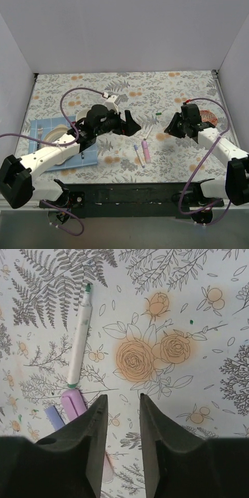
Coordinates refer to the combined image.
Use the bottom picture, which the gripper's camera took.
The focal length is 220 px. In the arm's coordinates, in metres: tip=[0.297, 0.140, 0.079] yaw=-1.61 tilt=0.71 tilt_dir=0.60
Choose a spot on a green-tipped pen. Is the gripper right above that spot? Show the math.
Green-tipped pen: pixel (80, 334)
Going straight down, the gripper lands at: (158, 371)
Error right in the image ≈ -0.084 m
Error up in the image ≈ 0.029 m
Image right, in the arm's axes = (cos(yaw), sin(yaw)) = (cos(-1.61), sin(-1.61)) = (-0.039, -0.999)
Image up, in the arm's axes = (-sin(yaw), cos(yaw)) = (0.999, -0.039)
Move = error right × image right + error up × image up = -0.084 × (-0.039, -0.999) + 0.029 × (0.999, -0.039) = (0.032, 0.083) m
New position = tip + move = (0.297, 0.140) + (0.032, 0.083) = (0.329, 0.223) m
Length of the move = √(0.032² + 0.083²) = 0.089 m
Lined up (within 0.02 m)? 0.089 ≥ 0.02, so no
